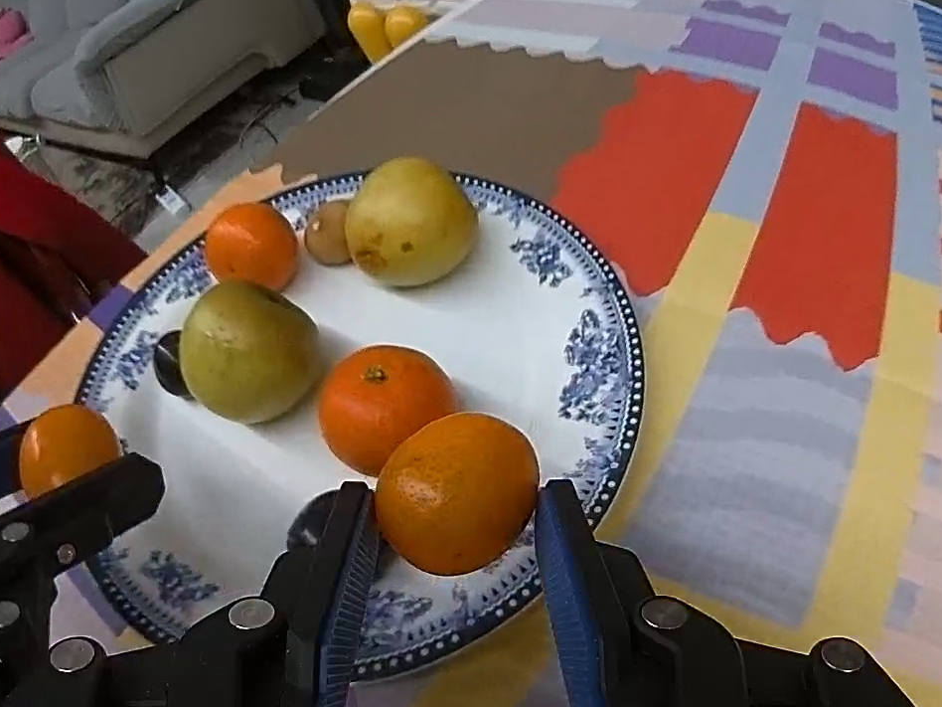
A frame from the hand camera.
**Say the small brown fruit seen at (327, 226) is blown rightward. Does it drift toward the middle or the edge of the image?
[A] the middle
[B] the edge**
[A]

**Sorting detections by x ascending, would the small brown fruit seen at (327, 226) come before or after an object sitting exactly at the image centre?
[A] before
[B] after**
[A]

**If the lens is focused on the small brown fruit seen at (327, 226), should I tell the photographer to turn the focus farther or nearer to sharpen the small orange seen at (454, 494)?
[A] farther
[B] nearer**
[B]

